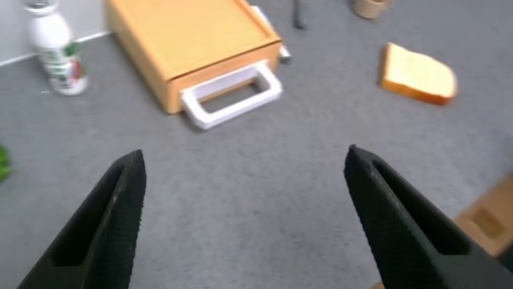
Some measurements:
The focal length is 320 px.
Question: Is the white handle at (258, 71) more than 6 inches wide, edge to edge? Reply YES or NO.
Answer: NO

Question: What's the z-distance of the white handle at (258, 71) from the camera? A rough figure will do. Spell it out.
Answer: twenty inches

